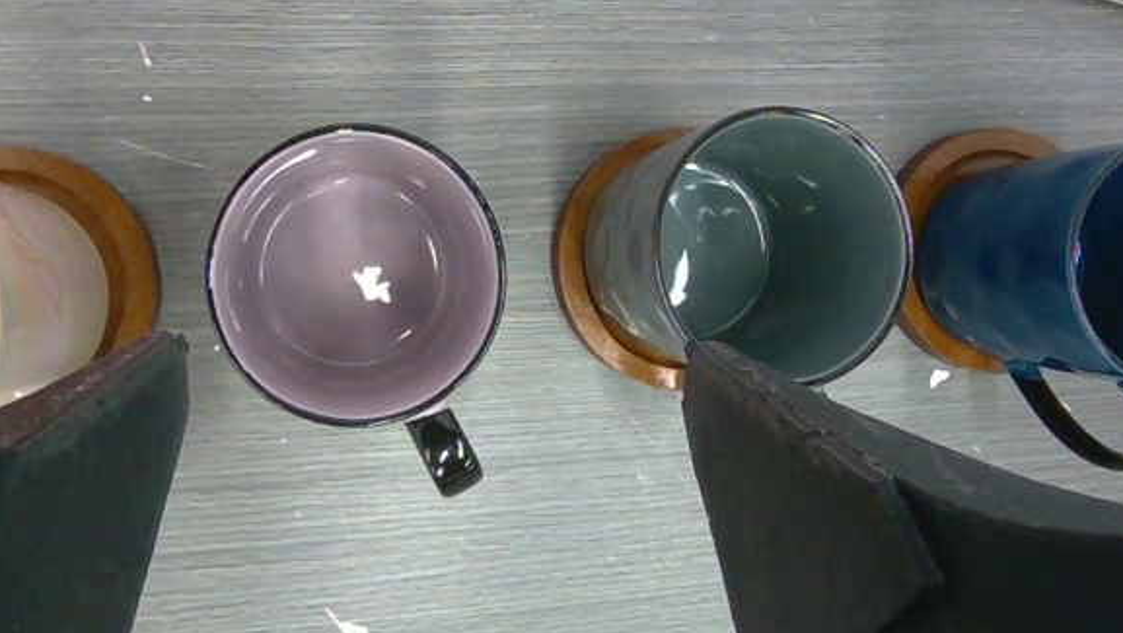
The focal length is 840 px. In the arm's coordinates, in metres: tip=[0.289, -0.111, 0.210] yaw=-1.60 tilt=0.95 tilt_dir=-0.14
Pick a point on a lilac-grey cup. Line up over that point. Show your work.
Lilac-grey cup: pixel (353, 250)
Where the gripper would land: (367, 327)
Gap right in the picture: about -0.006 m
Gap up in the picture: about 0.030 m
Picture right, in the arm's axes = (cos(yaw), sin(yaw)) = (cos(-1.60), sin(-1.60)) = (-0.029, -1.000)
Picture up, in the arm's axes = (-sin(yaw), cos(yaw)) = (1.000, -0.029)
Move = gap right * picture right + gap up * picture up = -0.006 * (-0.029, -1.000) + 0.030 * (1.000, -0.029) = (0.030, 0.005) m
New position = tip + move = (0.289, -0.111) + (0.030, 0.005) = (0.319, -0.106) m
Length of the move = sqrt(0.030^2 + 0.005^2) = 0.030 m
Lined up before the move (within 0.02 m)? 0.030 >= 0.02, so no
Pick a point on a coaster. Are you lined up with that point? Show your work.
Coaster: pixel (135, 312)
Where the gripper would land: (367, 327)
Gap right in the picture: about -0.088 m
Gap up in the picture: about 0.005 m
Picture right, in the arm's axes = (cos(yaw), sin(yaw)) = (cos(-1.60), sin(-1.60)) = (-0.029, -1.000)
Picture up, in the arm's axes = (-sin(yaw), cos(yaw)) = (1.000, -0.029)
Move = gap right * picture right + gap up * picture up = -0.088 * (-0.029, -1.000) + 0.005 * (1.000, -0.029) = (0.008, 0.088) m
New position = tip + move = (0.289, -0.111) + (0.008, 0.088) = (0.297, -0.023) m
Length of the move = sqrt(0.008^2 + 0.088^2) = 0.088 m
Lined up (within 0.02 m)? 0.088 >= 0.02, so no
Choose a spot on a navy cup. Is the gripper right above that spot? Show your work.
Navy cup: pixel (1098, 246)
Where the gripper would land: (367, 327)
Gap right in the picture: about 0.309 m
Gap up in the picture: about 0.034 m
Picture right, in the arm's axes = (cos(yaw), sin(yaw)) = (cos(-1.60), sin(-1.60)) = (-0.029, -1.000)
Picture up, in the arm's axes = (-sin(yaw), cos(yaw)) = (1.000, -0.029)
Move = gap right * picture right + gap up * picture up = 0.309 * (-0.029, -1.000) + 0.034 * (1.000, -0.029) = (0.025, -0.310) m
New position = tip + move = (0.289, -0.111) + (0.025, -0.310) = (0.314, -0.421) m
Length of the move = sqrt(0.025^2 + (-0.310)^2) = 0.311 m
Lined up (within 0.02 m)? 0.311 >= 0.02, so no
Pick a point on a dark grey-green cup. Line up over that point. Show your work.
Dark grey-green cup: pixel (748, 230)
Where the gripper would land: (367, 327)
Gap right in the picture: about 0.160 m
Gap up in the picture: about 0.040 m
Picture right, in the arm's axes = (cos(yaw), sin(yaw)) = (cos(-1.60), sin(-1.60)) = (-0.029, -1.000)
Picture up, in the arm's axes = (-sin(yaw), cos(yaw)) = (1.000, -0.029)
Move = gap right * picture right + gap up * picture up = 0.160 * (-0.029, -1.000) + 0.040 * (1.000, -0.029) = (0.035, -0.161) m
New position = tip + move = (0.289, -0.111) + (0.035, -0.161) = (0.324, -0.272) m
Length of the move = sqrt(0.035^2 + (-0.161)^2) = 0.165 m
Lined up before the move (within 0.02 m)? 0.165 >= 0.02, so no
